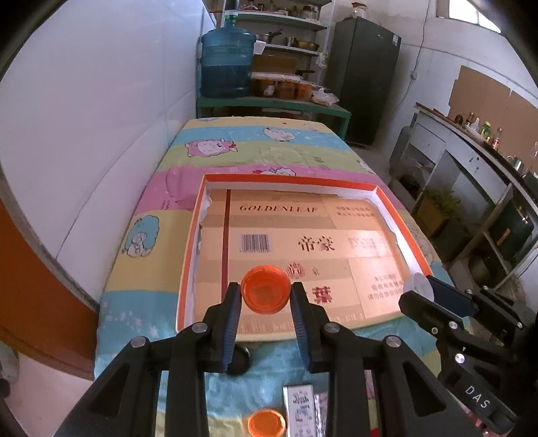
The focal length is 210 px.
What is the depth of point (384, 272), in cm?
24.1
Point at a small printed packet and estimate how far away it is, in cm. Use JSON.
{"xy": [300, 410], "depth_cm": 12.4}
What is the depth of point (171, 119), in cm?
46.9
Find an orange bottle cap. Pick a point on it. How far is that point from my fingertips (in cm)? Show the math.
Where the fingertips would meet: at (266, 288), depth ≈ 13.1 cm
Orange bottle cap: at (265, 293), depth ≈ 12.2 cm
Ahead = object depth - fingertip depth = 12.2 - 13.1 = -0.9 cm
Right of the fingertips ≈ -0.1 cm
Down from the fingertips ≈ 0.1 cm
Total distance = sqrt(ahead^2 + right^2 + down^2) = sqrt((-0.9)^2 + (-0.1)^2 + 0.1^2) = 0.9 cm
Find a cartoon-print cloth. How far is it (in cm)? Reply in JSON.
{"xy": [262, 144], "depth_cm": 46.5}
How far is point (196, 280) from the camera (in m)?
0.21
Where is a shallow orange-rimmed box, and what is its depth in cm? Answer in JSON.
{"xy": [289, 177], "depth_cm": 31.3}
